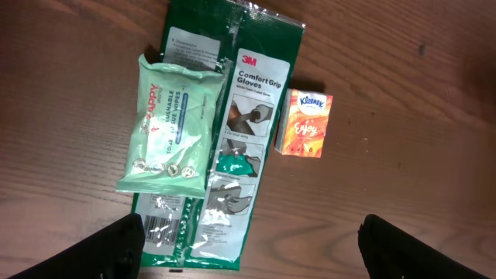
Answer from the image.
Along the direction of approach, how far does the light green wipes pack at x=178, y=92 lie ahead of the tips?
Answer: Approximately 0.151 m.
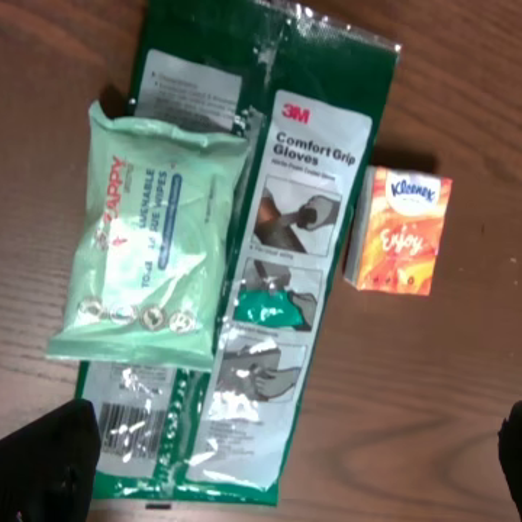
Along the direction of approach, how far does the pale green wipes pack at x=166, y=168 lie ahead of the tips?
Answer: Approximately 0.152 m.
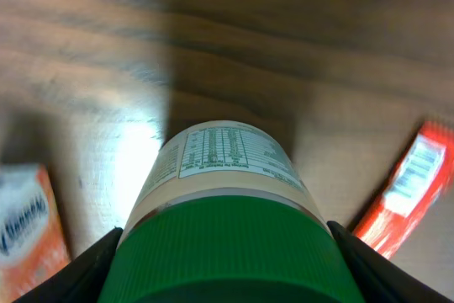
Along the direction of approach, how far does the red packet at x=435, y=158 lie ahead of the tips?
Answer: Approximately 0.040 m.
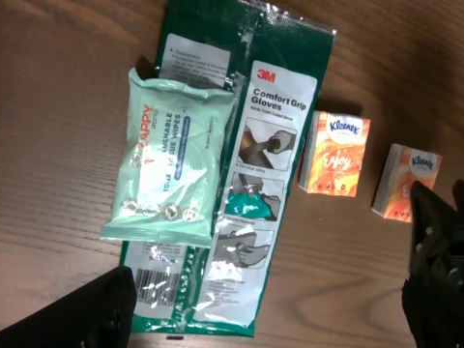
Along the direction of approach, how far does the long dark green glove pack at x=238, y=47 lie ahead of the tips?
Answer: Approximately 0.198 m.
